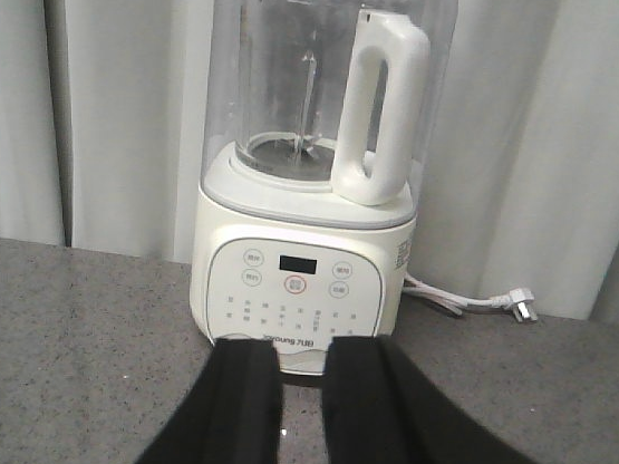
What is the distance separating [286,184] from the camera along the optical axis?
18.59 inches

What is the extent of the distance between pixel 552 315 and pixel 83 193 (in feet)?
1.884

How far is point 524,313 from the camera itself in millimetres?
639

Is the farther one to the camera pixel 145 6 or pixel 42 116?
pixel 42 116

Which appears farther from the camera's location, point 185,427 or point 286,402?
point 286,402

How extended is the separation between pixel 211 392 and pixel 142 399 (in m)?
0.415

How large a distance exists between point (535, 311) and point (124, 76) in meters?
0.545

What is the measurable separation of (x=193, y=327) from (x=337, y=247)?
0.688 feet

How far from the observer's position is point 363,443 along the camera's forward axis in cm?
8.3

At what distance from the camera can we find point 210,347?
540 millimetres

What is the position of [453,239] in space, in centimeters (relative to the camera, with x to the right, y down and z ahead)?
(16.8, 0.8, 64.6)

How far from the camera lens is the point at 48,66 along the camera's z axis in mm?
593

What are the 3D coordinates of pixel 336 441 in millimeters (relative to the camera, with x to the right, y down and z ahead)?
(4, 31, 83)

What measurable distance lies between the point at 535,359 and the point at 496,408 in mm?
102

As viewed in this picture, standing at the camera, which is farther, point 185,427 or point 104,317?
point 104,317

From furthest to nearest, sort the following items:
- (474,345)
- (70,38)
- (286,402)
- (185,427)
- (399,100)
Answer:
(474,345)
(70,38)
(286,402)
(399,100)
(185,427)

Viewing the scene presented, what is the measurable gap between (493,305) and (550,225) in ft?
0.363

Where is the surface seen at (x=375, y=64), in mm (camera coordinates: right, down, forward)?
(52, -132, 433)

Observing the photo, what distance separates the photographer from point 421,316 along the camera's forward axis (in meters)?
0.633

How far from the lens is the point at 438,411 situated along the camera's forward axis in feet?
0.275

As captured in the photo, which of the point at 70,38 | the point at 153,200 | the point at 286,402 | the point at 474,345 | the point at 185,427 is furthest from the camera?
the point at 153,200

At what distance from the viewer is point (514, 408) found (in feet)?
1.707

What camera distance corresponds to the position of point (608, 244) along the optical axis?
0.625 meters
